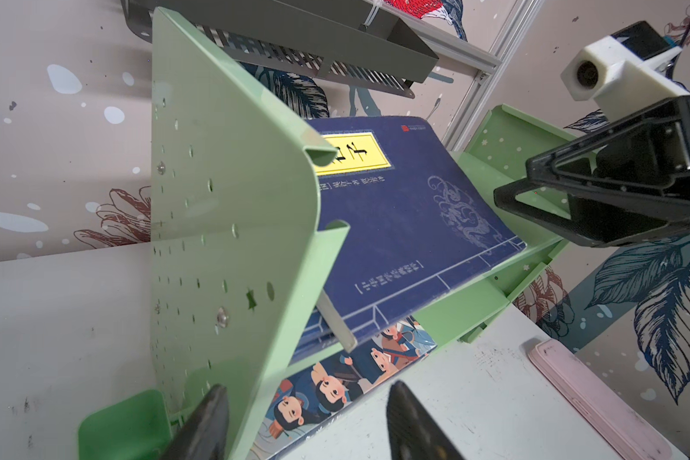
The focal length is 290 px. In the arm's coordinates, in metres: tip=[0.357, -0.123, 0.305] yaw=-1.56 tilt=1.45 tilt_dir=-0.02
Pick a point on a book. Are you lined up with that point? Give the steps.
Book: pixel (317, 391)
Spot straight below the gripper: below the image
Error right in the image ~ 0.051 m
Error up in the image ~ 0.082 m
Image right, in the arm's axes = (cos(yaw), sin(yaw)) = (cos(-1.56), sin(-1.56)) = (0.011, -1.000)
Image up, in the arm's axes = (-sin(yaw), cos(yaw)) = (1.000, 0.011)
Move = error right * image right + error up * image up = 0.051 * (0.011, -1.000) + 0.082 * (1.000, 0.011) = (0.083, -0.050) m
Target = tip + move = (0.357, -0.123) + (0.083, -0.050) = (0.440, -0.173) m
Length of the move = sqrt(0.083**2 + (-0.050)**2) = 0.097 m
Lined up (within 0.02 m)? 0.097 >= 0.02, so no
